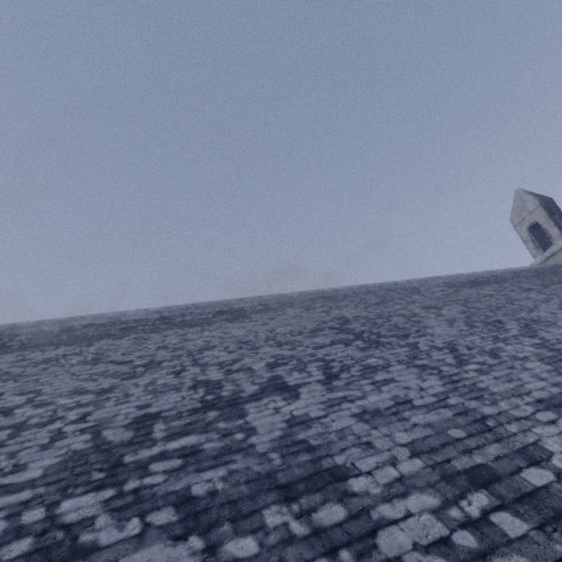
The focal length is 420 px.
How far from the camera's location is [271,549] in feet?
12.4

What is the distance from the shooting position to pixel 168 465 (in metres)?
4.97

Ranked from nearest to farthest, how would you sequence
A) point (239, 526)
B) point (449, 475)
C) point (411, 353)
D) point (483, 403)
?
1. point (239, 526)
2. point (449, 475)
3. point (483, 403)
4. point (411, 353)

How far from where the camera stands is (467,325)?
30.9ft

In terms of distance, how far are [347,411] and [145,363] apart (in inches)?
157

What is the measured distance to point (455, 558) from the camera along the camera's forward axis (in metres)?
3.60

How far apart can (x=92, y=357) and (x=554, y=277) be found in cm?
1455

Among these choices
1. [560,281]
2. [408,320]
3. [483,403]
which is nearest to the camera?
[483,403]

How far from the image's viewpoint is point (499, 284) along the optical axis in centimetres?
1350

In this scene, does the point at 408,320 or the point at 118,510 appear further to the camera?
the point at 408,320

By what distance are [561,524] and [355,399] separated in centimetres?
287

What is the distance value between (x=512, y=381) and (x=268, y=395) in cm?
399

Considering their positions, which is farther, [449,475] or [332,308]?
[332,308]

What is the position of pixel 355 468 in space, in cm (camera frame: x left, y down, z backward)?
(-85, 211, -477)

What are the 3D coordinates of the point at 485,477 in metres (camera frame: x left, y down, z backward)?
(-2.26, 2.17, -4.57)

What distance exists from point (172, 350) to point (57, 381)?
1.99 metres

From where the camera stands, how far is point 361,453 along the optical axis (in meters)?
5.02

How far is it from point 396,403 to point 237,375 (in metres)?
2.68

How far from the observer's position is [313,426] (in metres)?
5.61

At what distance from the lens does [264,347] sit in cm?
855

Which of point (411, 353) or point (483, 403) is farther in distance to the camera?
point (411, 353)

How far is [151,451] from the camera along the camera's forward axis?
17.3 feet

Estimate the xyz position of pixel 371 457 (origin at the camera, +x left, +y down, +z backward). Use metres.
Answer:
(-1.07, 2.07, -4.94)
